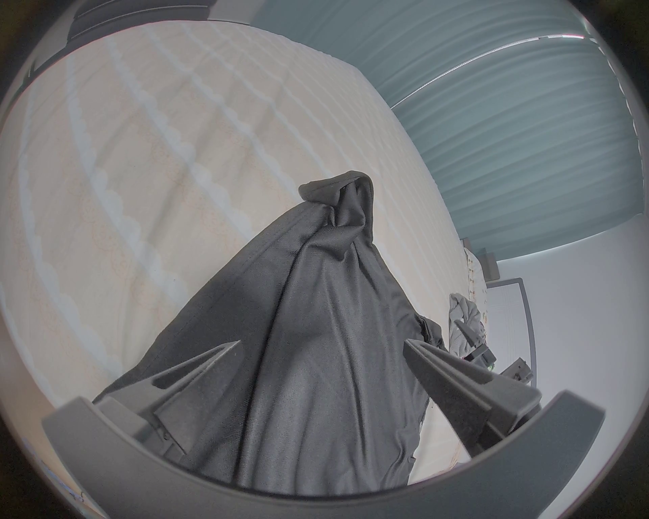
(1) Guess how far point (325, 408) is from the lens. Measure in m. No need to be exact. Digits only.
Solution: 0.15
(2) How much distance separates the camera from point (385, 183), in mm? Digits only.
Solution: 369
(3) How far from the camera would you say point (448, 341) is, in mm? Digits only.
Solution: 464
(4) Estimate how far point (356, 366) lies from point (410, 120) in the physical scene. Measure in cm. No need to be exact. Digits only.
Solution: 152
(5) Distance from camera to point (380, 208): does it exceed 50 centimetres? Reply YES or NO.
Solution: NO.
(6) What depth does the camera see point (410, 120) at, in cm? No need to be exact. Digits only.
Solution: 99
